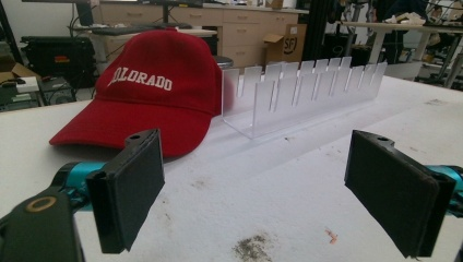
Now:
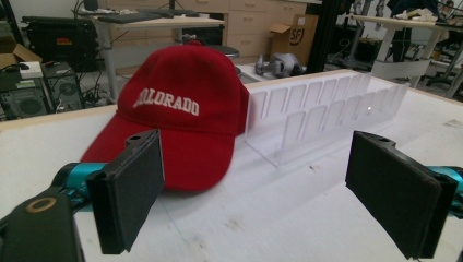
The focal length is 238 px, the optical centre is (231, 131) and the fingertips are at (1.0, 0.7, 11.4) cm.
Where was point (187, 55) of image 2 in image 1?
[161, 37]
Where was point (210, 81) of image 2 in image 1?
[183, 60]
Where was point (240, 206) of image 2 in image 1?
[209, 170]
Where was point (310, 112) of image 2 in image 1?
[280, 82]
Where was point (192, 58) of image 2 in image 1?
[166, 40]
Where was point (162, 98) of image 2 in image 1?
[136, 76]
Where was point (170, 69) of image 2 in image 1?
[144, 50]
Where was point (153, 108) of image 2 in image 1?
[126, 85]
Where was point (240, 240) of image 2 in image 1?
[205, 197]
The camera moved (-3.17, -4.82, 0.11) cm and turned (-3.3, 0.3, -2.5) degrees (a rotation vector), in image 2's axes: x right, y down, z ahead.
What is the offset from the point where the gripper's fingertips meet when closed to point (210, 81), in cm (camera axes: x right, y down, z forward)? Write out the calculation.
In image 1: (183, 60)
Lens distortion: small
With the camera's turn undone = (183, 60) rotated by (3.3, -0.3, 2.5) degrees = (184, 43)
Parallax in y = 43 - 81 = -38 px
Pixels from centre = 43 - 131 = -88 px
Depth = (focal length * move down - pixels from centre * move ahead) / parallax = (238 * (-4.82) - (-88) * 0.11) / (-38) = (-1147.16 - (-9.68)) / (-38) = -1137.48 / (-38) = 29.9 cm
Right of the camera = (x - centre x) * depth / focal length = (210 - 231) * 29.9 / 238 = -2.6 cm
Down from the camera = (y - centre y) * depth / focal length = (81 - 131) * 29.9 / 238 = -6.3 cm
Offset = (right, down, depth) - fingertips = (-2.6, -6.3, 29.9) - (1.0, 0.7, 11.4) = (-3.6, -7.0, 18.5) cm
Between the fingers? no
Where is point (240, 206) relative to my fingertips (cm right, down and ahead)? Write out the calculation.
In image 1: (209, 170)
Lens distortion: small
With the camera's turn undone = (209, 170) rotated by (3.3, -0.3, 2.5) degrees = (207, 155)
Parallax in y = 155 - 206 = -51 px
Pixels from centre = 155 - 131 = 24 px
Depth = (focal length * move down - pixels from centre * move ahead) / parallax = (238 * (-4.82) - 24 * 0.11) / (-51) = (-1147.16 - 2.64) / (-51) = -1149.8 / (-51) = 22.5 cm
Right of the camera = (x - centre x) * depth / focal length = (240 - 231) * 22.5 / 238 = 0.9 cm
Down from the camera = (y - centre y) * depth / focal length = (206 - 131) * 22.5 / 238 = 7.1 cm
Offset = (right, down, depth) - fingertips = (0.9, 7.1, 22.5) - (1.0, 0.7, 11.4) = (-0.1, 6.4, 11.1) cm
Between the fingers? no
